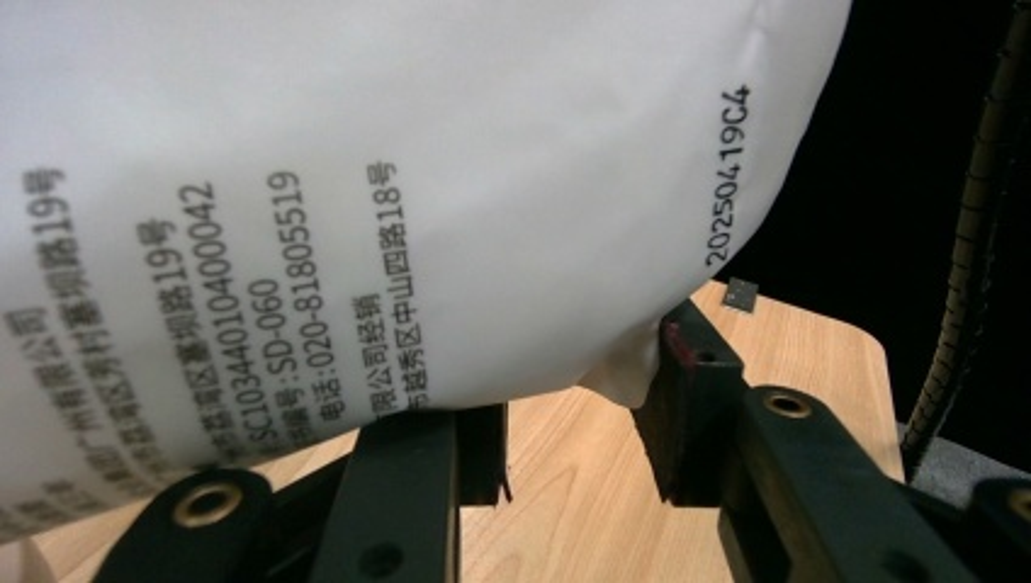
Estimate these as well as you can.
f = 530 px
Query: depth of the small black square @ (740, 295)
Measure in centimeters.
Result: 37.5
